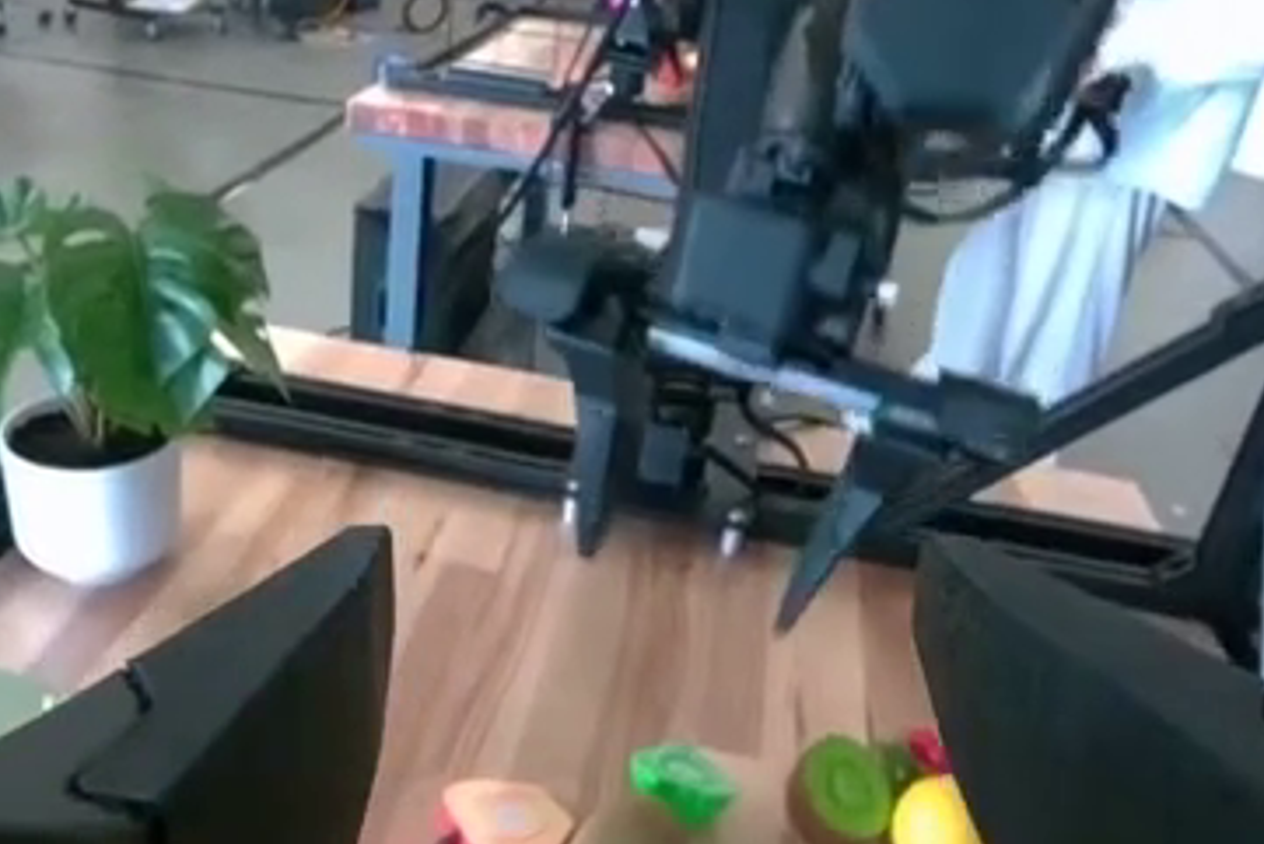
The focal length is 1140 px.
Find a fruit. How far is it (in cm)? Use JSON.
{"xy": [838, 782], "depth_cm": 52.7}
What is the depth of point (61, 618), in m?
0.625
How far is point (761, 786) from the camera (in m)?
0.565
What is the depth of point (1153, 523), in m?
0.801
